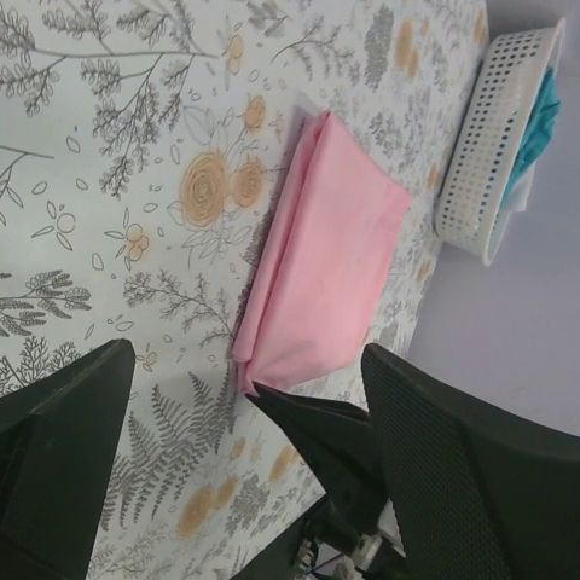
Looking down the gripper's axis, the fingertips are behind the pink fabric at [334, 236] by 7.3 inches.
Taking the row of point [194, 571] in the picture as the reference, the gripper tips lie above it.
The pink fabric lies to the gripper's right.
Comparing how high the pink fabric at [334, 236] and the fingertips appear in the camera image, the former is higher.
